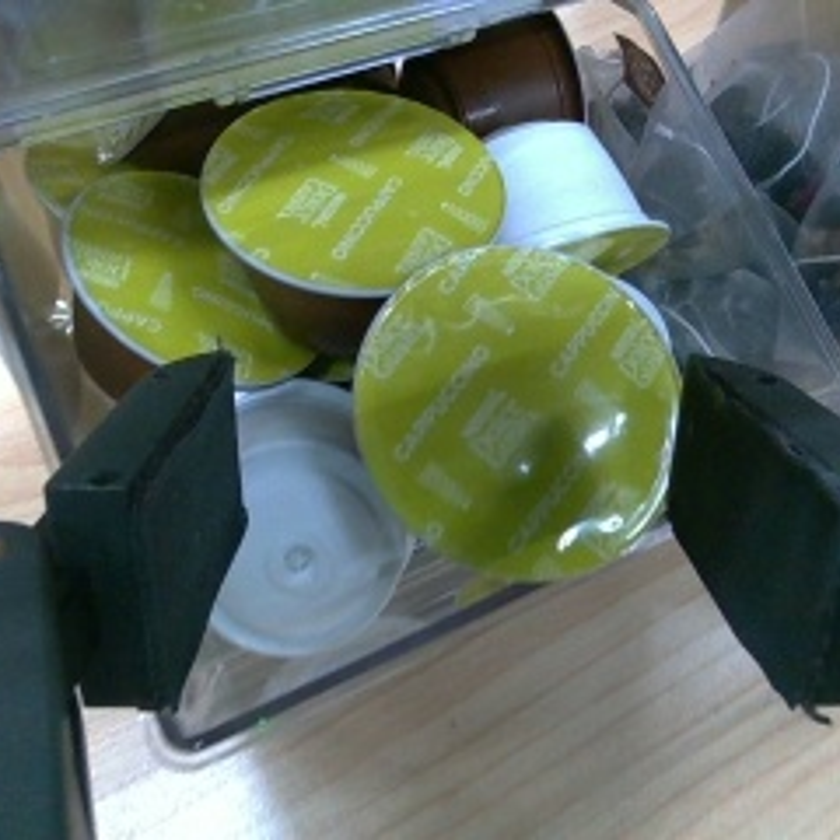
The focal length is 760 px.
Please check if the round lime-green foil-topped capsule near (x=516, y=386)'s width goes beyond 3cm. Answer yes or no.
Yes
